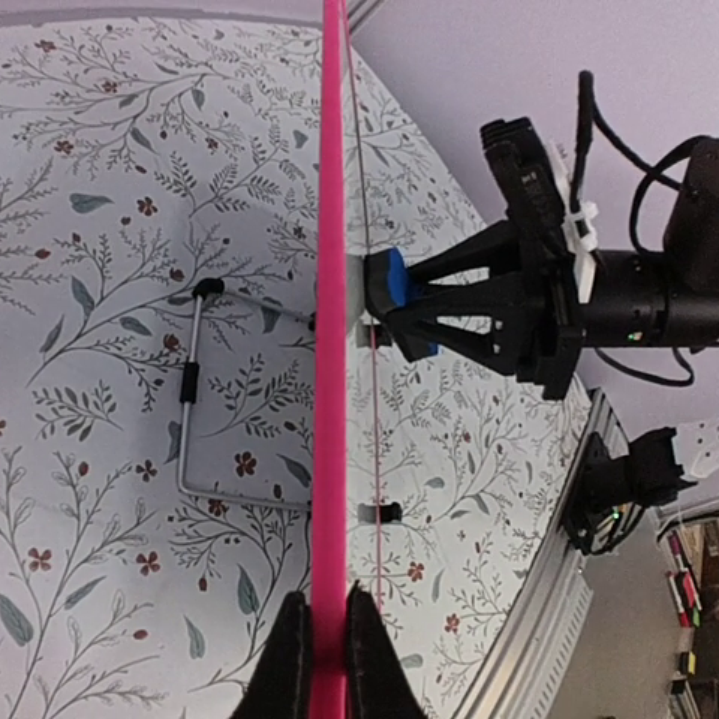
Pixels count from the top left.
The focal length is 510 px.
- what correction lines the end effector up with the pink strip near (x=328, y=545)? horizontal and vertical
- 0 mm right / 17 mm up.
